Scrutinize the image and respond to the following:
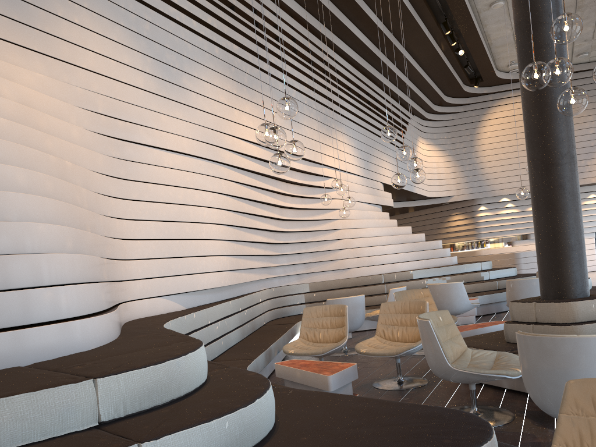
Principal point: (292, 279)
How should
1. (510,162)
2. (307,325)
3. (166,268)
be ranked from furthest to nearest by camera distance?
(510,162)
(307,325)
(166,268)

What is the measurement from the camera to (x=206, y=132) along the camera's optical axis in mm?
5739

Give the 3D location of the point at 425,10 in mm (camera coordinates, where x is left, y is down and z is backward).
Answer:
(-2614, -5279, -10076)

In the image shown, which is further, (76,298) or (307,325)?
(307,325)

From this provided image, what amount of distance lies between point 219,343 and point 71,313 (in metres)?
2.79

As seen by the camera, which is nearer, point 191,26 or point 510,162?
point 191,26

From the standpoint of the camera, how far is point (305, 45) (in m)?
8.57

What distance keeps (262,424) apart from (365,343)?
317cm

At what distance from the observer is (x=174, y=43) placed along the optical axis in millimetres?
5383

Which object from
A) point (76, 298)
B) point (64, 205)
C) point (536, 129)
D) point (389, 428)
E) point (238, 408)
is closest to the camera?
point (238, 408)

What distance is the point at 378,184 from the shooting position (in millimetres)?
11242

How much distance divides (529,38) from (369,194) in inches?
252

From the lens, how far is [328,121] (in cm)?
898

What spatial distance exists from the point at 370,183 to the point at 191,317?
707 cm

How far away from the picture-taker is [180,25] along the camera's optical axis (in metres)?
5.50

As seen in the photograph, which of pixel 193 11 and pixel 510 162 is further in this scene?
pixel 510 162

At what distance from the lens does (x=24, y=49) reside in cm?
381

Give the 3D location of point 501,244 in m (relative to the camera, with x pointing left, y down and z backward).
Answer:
(-6.94, -1.16, -17.01)

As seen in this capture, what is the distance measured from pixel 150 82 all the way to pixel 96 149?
3.69 ft

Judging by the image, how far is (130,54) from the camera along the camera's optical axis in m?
4.79

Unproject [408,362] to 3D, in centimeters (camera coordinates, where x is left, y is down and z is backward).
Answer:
(-133, 95, -582)

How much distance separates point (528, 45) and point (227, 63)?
346 cm

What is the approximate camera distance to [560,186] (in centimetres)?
421
